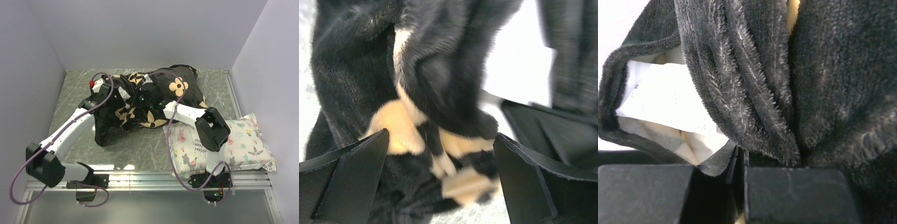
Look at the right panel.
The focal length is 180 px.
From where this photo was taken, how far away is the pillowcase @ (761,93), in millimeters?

77

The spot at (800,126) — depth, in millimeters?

80

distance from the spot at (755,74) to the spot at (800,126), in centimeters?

3

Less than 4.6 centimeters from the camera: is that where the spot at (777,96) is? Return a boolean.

False

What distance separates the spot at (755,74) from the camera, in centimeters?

8

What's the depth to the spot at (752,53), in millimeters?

74

